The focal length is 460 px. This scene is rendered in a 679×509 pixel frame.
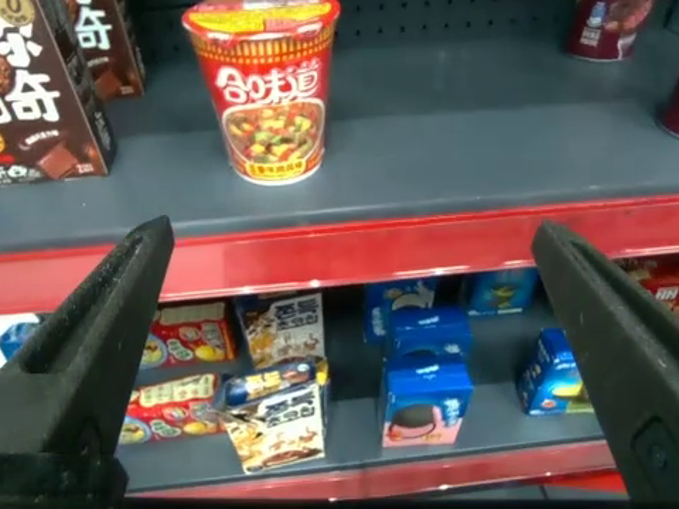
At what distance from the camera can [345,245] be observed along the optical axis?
31.4 cm

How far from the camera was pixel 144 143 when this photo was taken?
376 millimetres

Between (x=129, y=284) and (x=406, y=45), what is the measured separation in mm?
504

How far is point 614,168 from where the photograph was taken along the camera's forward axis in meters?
0.351

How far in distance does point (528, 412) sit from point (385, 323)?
219 mm

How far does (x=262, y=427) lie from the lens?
20.31 inches

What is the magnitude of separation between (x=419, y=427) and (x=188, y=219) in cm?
40.0

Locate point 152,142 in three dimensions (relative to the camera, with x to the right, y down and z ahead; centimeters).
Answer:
(-15.3, -9.2, 37.8)

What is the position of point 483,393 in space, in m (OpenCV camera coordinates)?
(0.194, 0.187, 0.645)

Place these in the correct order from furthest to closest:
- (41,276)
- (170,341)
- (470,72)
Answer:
(170,341), (470,72), (41,276)

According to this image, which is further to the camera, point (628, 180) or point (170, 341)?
point (170, 341)

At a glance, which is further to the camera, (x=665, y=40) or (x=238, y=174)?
(x=665, y=40)

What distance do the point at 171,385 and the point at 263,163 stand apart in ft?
1.238

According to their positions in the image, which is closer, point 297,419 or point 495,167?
point 495,167

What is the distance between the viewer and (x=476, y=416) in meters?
0.622

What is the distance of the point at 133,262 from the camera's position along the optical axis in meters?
0.104

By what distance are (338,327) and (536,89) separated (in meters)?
0.427

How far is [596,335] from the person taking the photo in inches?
3.91

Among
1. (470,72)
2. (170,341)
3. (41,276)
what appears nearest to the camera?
(41,276)

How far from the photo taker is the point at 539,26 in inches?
21.32

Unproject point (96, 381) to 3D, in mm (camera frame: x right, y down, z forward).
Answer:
(-43, 22, 81)

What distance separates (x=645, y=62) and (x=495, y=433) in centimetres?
44.9

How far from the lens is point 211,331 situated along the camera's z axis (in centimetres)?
65.9
